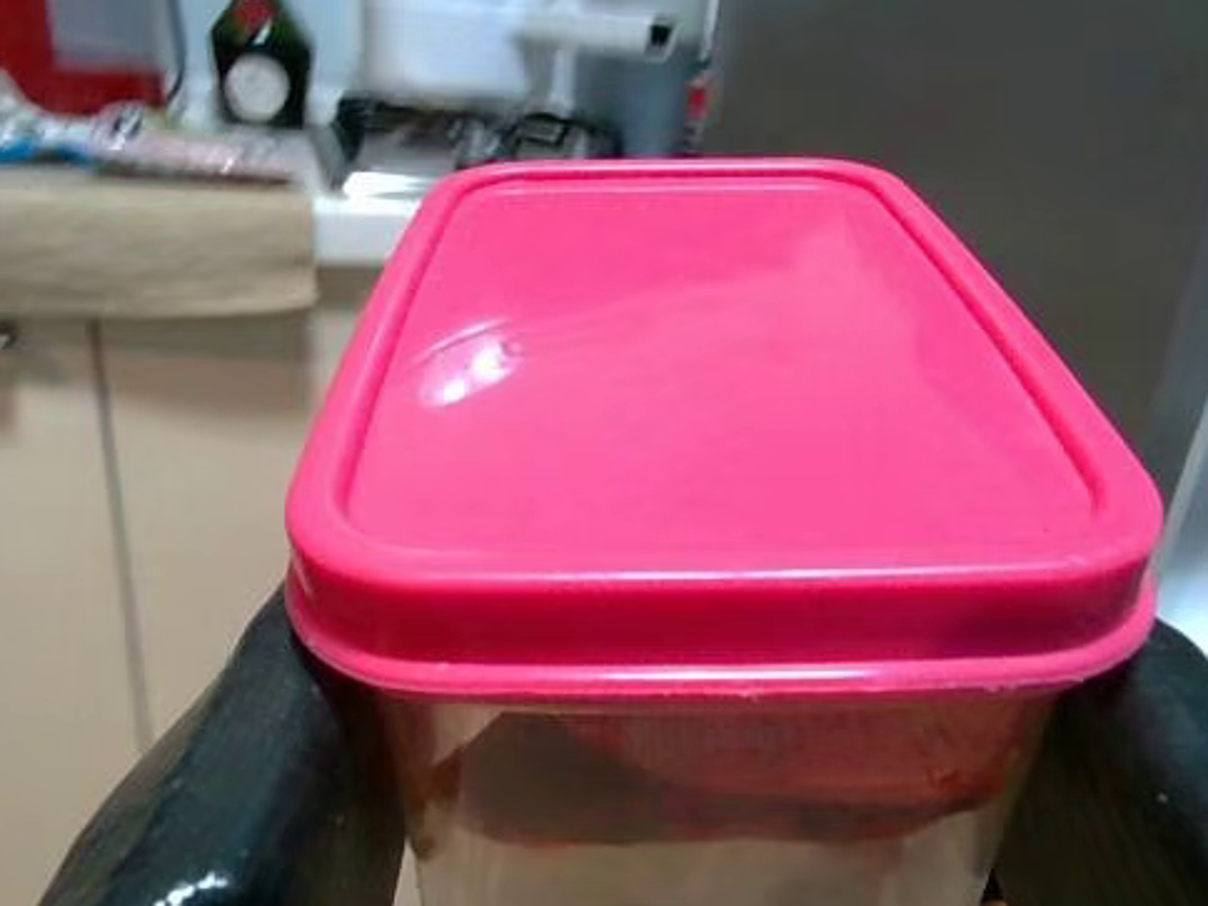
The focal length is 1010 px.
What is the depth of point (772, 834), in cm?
8.0
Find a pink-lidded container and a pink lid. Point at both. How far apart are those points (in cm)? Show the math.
Pink-lidded container: at (717, 532), depth ≈ 6.7 cm
Pink lid: at (690, 428), depth ≈ 8.1 cm
Gap across the image ≈ 0.8 cm
Depth gap = 8.1 - 6.7 = 1.4 cm
Straight-line distance = √(gap across the image² + depth gap²) = √(0.8² + 1.4²) = 1.6 cm
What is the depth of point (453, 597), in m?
0.063
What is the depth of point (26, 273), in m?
0.572
